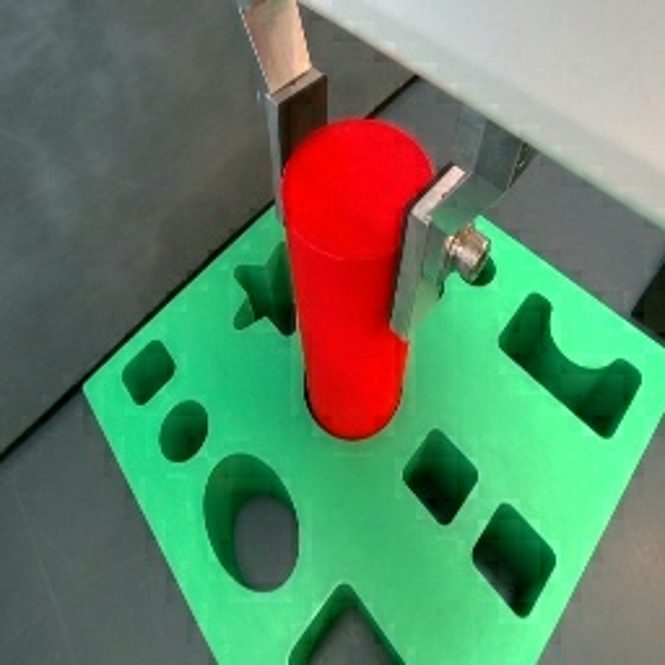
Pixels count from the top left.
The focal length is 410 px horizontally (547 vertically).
<question>Find the depth of the spot at pixel (307, 255). Reply in plain English.</question>
<answer>Approximately 0.13 m.</answer>
<question>Along the viewing direction, how far away is the spot at pixel (515, 42)? Reply in plain English.</question>
<answer>Depth: 0.07 m.</answer>
<question>I want to know how far the spot at pixel (648, 307) is from the camera. Reply in plain English.</question>
<answer>Its depth is about 0.26 m.</answer>
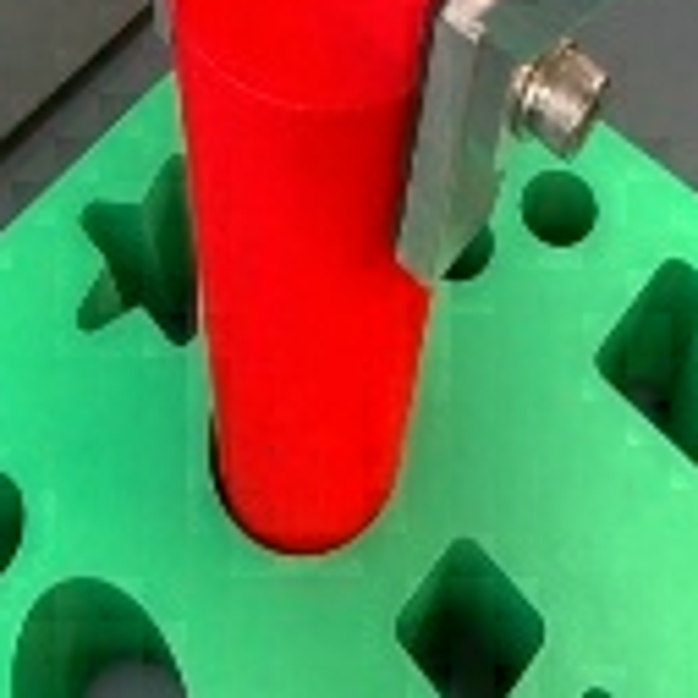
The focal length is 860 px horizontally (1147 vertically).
<question>Find the depth of the spot at pixel (200, 513). Reply in plain English.</question>
<answer>Approximately 0.23 m.</answer>
<question>Along the viewing direction, how far away is the spot at pixel (579, 338)? Reply in plain English.</question>
<answer>Depth: 0.24 m.</answer>
<question>I want to know how far the spot at pixel (57, 167) is from the camera. Reply in plain English.</question>
<answer>Its depth is about 0.35 m.</answer>
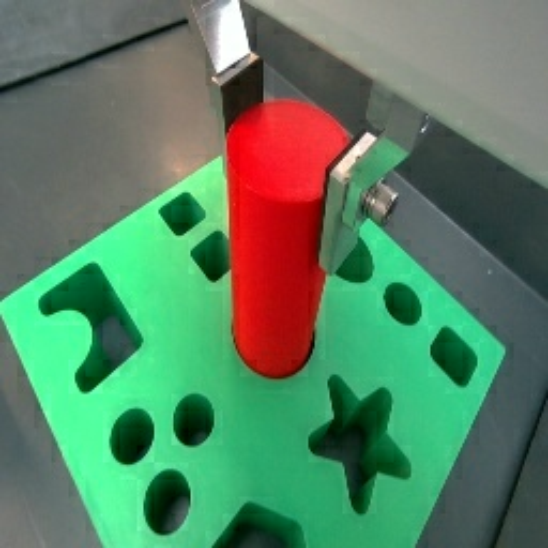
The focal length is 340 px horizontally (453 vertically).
<question>Find the depth of the spot at pixel (86, 18). Reply in plain English.</question>
<answer>Approximately 0.42 m.</answer>
<question>Along the viewing direction, how far away is the spot at pixel (457, 516)? Reply in plain English.</question>
<answer>Depth: 0.22 m.</answer>
<question>I want to know how far the spot at pixel (86, 50) is from the camera. Reply in plain English.</question>
<answer>Its depth is about 0.42 m.</answer>
